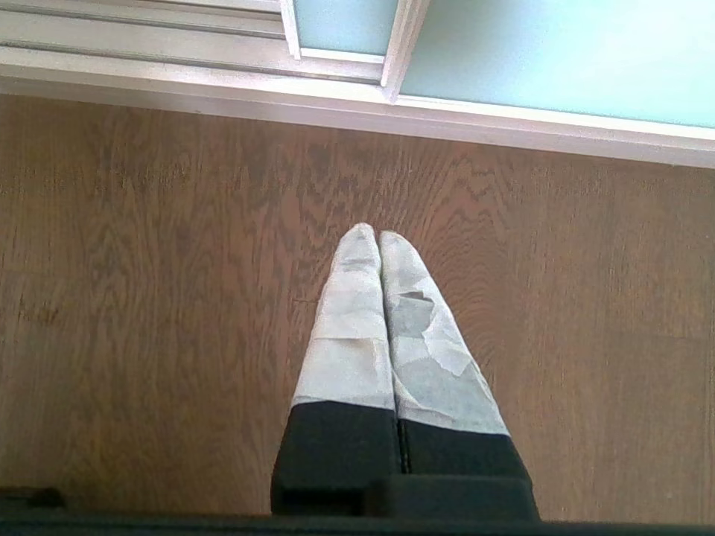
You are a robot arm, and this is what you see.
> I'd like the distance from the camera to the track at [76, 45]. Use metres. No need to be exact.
0.53 m
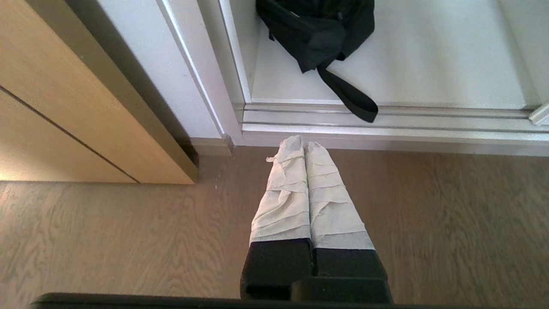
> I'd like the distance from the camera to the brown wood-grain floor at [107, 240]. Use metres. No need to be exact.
0.70 m
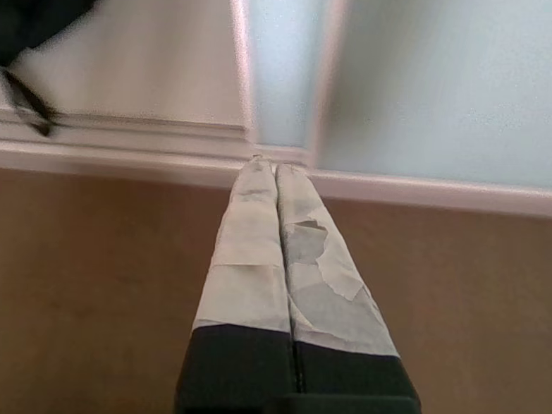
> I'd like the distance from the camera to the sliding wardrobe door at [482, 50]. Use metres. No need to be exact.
0.54 m
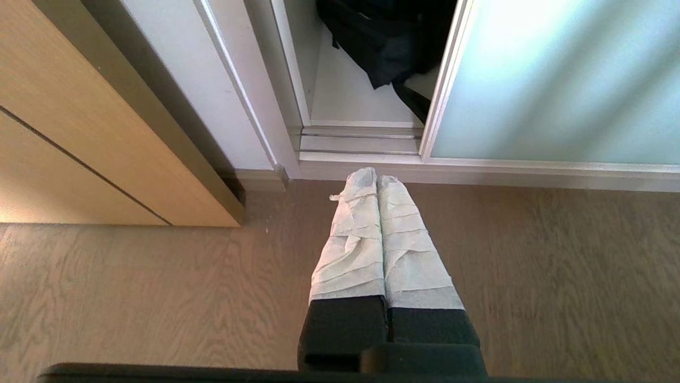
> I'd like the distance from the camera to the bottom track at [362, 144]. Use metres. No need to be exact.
0.73 m
